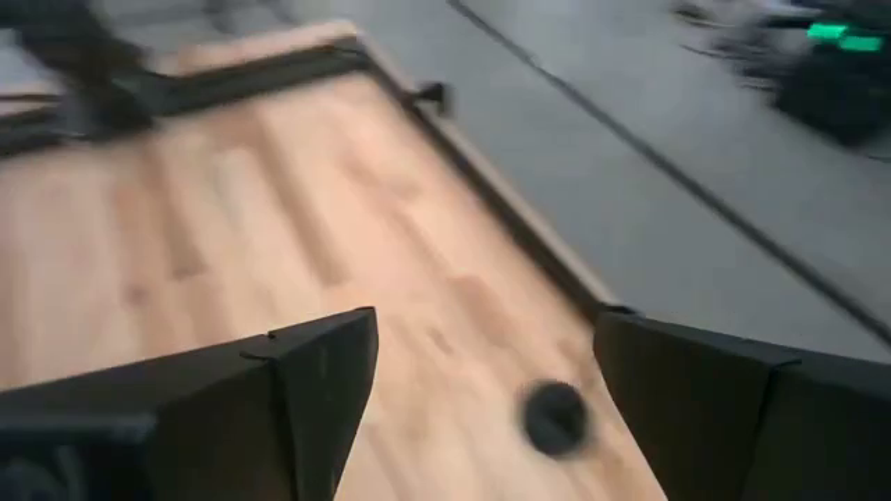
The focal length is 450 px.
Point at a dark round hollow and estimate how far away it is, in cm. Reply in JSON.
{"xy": [554, 411], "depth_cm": 39.9}
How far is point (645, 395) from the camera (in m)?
0.089
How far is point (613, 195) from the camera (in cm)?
188.3
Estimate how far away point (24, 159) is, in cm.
56.9
